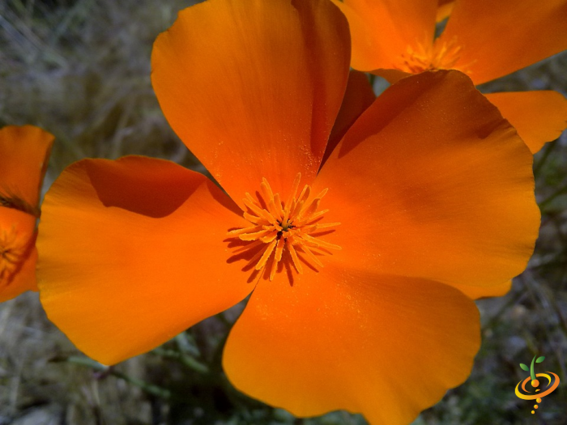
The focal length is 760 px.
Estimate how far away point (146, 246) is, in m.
0.09
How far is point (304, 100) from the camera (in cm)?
9.8
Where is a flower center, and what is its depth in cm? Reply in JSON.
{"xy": [285, 227], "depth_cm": 9.6}
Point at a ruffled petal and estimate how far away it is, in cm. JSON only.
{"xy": [432, 186], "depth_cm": 9.5}
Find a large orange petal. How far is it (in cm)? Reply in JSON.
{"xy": [351, 345], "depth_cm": 8.9}
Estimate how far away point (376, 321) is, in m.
0.09
